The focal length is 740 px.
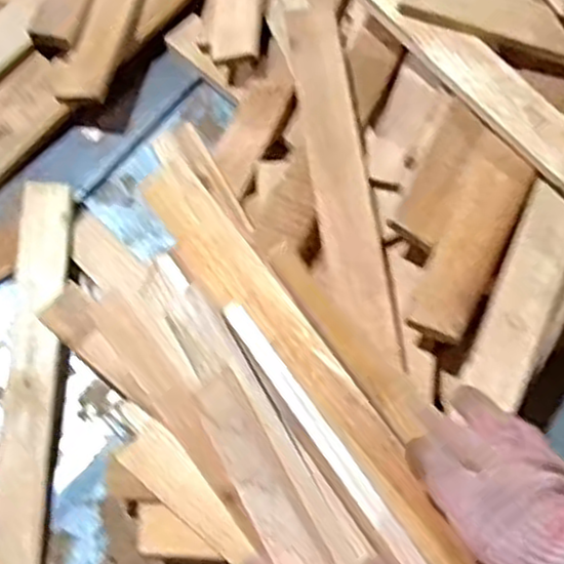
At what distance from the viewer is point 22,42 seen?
0.845 m

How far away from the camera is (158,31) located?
2.810ft

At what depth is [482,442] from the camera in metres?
0.519

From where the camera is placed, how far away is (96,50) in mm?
814

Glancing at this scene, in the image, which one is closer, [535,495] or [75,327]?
[535,495]

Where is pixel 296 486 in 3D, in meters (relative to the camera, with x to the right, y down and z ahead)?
(0.011, 0.149, 0.529)

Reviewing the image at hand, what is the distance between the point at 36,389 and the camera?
69.9 centimetres

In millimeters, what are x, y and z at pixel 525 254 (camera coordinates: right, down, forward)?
(216, -22, 690)

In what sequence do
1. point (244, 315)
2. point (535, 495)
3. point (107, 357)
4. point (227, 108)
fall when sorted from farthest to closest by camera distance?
point (227, 108) → point (107, 357) → point (244, 315) → point (535, 495)

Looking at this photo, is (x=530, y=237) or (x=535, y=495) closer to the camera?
(x=535, y=495)

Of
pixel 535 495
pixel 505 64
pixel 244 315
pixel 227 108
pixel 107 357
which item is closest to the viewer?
pixel 535 495

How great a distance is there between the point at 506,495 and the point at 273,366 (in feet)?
0.634

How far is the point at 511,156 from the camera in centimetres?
70.5

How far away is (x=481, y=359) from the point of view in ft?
2.198

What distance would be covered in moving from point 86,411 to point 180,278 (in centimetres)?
19.9

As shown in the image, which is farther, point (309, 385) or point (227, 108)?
point (227, 108)

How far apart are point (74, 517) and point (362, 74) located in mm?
527

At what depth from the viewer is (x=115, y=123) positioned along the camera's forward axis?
836 millimetres

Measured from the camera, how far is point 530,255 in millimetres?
689

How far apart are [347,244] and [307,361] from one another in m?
0.137

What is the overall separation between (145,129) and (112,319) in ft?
0.877

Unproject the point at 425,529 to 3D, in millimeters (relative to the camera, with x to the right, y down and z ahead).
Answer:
(104, 182, 537)

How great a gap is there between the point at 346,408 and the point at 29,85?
0.522 metres
